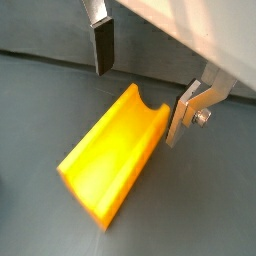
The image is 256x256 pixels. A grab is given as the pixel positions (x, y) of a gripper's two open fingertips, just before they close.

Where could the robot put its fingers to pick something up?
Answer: [[96, 120], [152, 190]]

